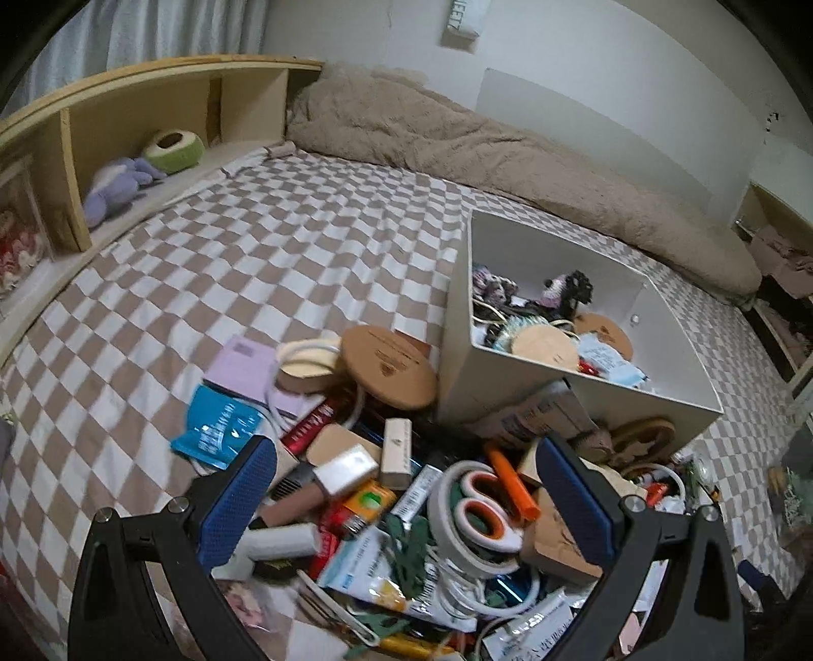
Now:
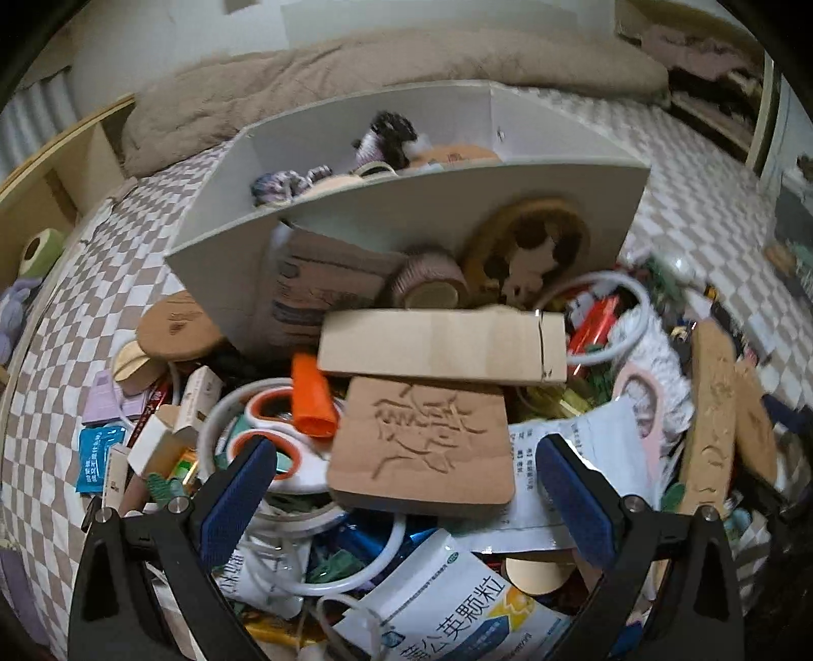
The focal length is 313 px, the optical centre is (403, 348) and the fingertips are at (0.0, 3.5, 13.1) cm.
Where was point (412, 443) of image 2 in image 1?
[569, 537]
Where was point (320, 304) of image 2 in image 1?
[535, 430]
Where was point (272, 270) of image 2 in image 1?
[534, 401]
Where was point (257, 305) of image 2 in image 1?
[500, 410]
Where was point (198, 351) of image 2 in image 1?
[409, 405]
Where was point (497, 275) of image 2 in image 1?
[617, 449]
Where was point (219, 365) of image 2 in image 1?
[414, 422]
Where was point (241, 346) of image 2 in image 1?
[443, 417]
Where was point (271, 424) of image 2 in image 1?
[483, 498]
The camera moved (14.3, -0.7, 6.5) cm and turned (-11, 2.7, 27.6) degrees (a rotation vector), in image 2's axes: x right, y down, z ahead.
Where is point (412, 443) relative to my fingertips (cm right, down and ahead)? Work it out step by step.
In image 1: (569, 537)
Lens distortion: too large to triangulate
Depth ≈ 12.3 cm
Right of the camera ≈ 0.4 cm
Down from the camera ≈ 3.9 cm
Offset = (right, down, depth) - fingertips = (0.4, 3.9, 12.3) - (0.0, 3.5, 13.1) = (0.4, 0.4, -0.8) cm
Would the fingertips close on that exact spot? yes
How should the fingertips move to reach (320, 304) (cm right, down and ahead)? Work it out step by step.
In image 1: (535, 430)
Lens distortion: too large to triangulate
Depth ≈ 16.1 cm
Right of the camera = (x - centre x) × depth / focal length = (320 - 403) × 16.1 / 313 = -4.3 cm
Down from the camera = (y - centre y) × depth / focal length = (304 - 348) × 16.1 / 313 = -2.3 cm
Offset = (right, down, depth) - fingertips = (-4.3, -2.3, 16.1) - (0.0, 3.5, 13.1) = (-4.3, -5.8, 3.0) cm
Would the fingertips close on that exact spot? no
